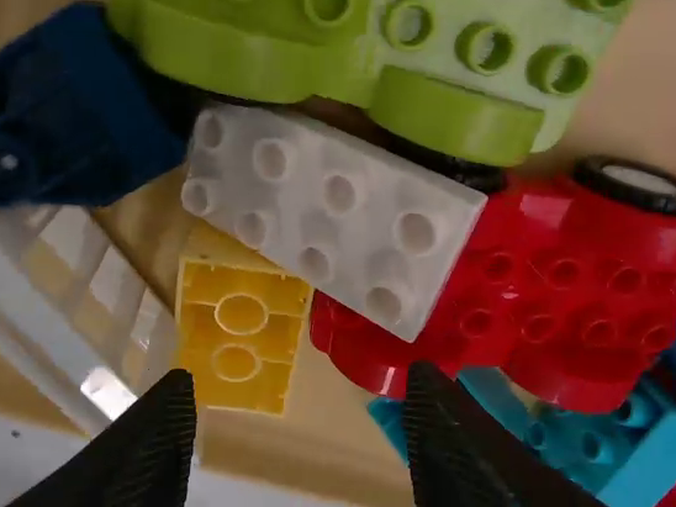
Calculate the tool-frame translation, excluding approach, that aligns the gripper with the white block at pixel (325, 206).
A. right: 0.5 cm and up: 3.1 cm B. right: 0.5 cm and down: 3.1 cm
A
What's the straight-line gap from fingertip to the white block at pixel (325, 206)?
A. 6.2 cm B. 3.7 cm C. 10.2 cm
B
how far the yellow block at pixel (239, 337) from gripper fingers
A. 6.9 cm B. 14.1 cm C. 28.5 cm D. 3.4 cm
D
